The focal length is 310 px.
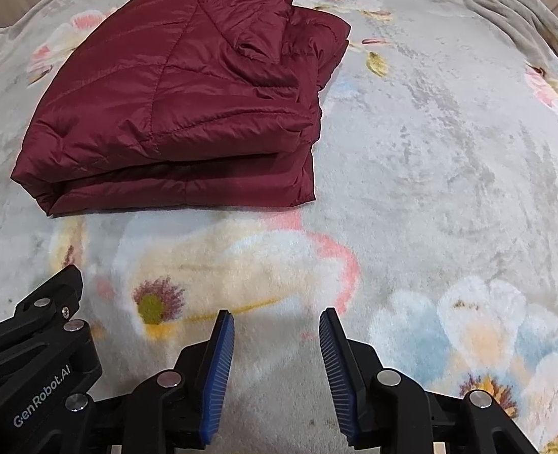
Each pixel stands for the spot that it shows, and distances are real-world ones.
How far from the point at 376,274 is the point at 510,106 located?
12.83 inches

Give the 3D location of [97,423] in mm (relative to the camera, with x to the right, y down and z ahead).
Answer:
(-47, 50, 58)

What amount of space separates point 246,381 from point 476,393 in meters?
0.120

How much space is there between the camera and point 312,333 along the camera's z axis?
16.8cm

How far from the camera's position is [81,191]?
7.68 inches

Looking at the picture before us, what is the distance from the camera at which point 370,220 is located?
209 millimetres

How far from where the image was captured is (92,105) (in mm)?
165

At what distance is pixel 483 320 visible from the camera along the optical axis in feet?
0.552

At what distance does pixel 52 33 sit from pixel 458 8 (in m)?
0.800

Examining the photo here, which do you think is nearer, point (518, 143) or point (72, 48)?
point (518, 143)

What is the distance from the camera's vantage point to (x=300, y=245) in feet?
0.650

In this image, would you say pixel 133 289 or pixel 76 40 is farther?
pixel 76 40

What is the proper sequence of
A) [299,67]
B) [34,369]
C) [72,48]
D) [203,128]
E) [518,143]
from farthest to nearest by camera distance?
[72,48]
[518,143]
[299,67]
[203,128]
[34,369]

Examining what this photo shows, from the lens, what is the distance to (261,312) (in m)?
0.174

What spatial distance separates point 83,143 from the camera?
166 millimetres

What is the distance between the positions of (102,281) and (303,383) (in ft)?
0.467

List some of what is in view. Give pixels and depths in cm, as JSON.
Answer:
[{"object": "jacket", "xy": [191, 115], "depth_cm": 15.9}]

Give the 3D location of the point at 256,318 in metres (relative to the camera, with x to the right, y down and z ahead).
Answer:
(-0.013, 0.052, 0.172)
